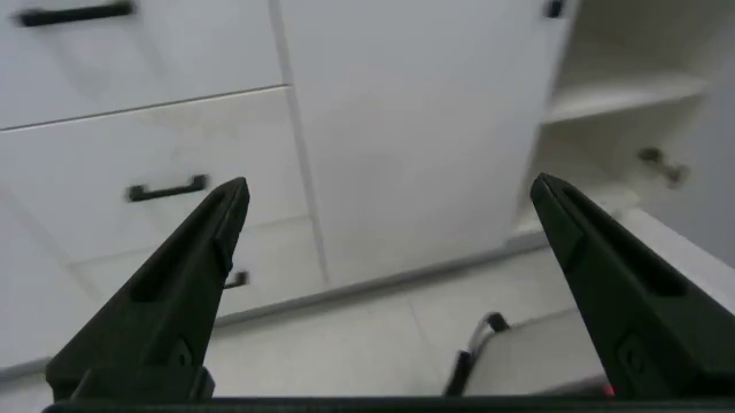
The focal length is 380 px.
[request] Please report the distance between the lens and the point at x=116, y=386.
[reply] 0.062 meters or so.
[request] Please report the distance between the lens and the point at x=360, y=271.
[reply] 0.737 meters or so.
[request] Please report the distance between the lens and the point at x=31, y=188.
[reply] 0.464 meters or so.
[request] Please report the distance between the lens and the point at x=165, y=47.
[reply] 0.409 meters or so.
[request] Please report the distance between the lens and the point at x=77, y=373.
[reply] 0.064 meters or so.
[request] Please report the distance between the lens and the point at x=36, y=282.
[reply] 0.548 meters or so.
